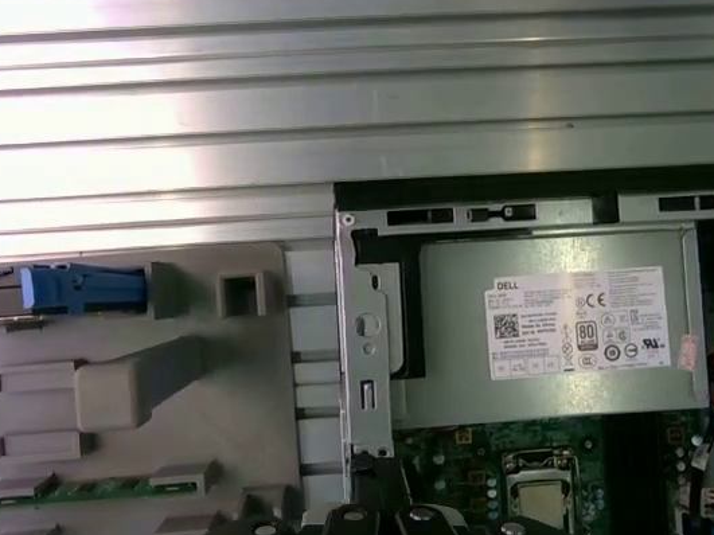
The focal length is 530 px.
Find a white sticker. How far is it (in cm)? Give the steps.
Location: (589, 321)
Edges: (488, 329), (666, 315)
Size in the image = sqrt((666 - 488)^2 + (329 - 315)^2) = 179 px
Actual size ≈ 7.7 cm
Distance from the camera = focal length * actual size / size in the image = 530 * 7.7 / 179 = 22.8 cm
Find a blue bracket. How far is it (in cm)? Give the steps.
Location: (74, 289)
Edges: (84, 265), (84, 312)
Size in the image = 312 - 265 = 47 px
Actual size ≈ 2.3 cm
Distance from the camera = focal length * actual size / size in the image = 530 * 2.3 / 47 = 25.9 cm
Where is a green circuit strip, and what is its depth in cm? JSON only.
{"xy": [123, 487], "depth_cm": 34.9}
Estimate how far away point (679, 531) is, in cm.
35.6
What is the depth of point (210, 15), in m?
0.38
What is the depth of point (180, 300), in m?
0.37
